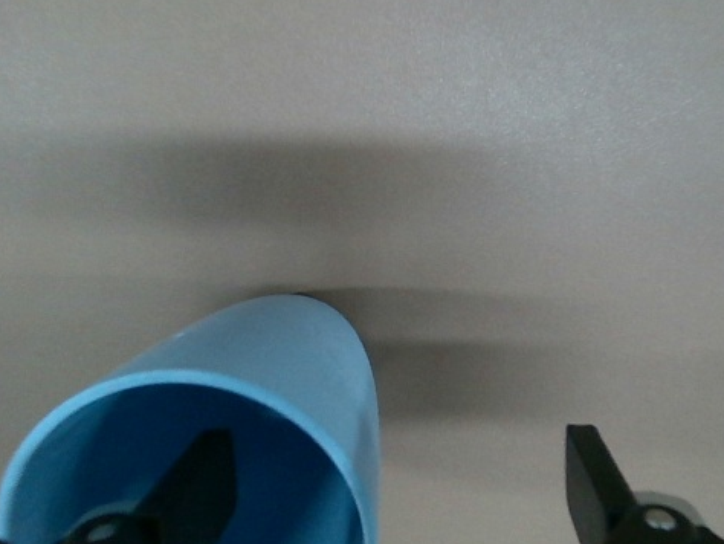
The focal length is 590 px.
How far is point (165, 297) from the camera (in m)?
0.220
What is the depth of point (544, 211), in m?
0.219
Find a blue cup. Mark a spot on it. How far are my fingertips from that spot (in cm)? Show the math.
Where the fingertips would meet: at (400, 440), depth ~ 16.4 cm
Blue cup: at (274, 369), depth ~ 13.7 cm
Forward = object depth - fingertip depth = 13.7 - 16.4 = -2.7 cm
Right of the fingertips ~ -2.7 cm
Down from the fingertips ~ -2.6 cm
Total distance = sqrt(forward**2 + right**2 + down**2) = sqrt((-2.7)**2 + (-2.7)**2 + (-2.6)**2) = 4.6 cm
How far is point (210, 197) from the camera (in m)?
0.215
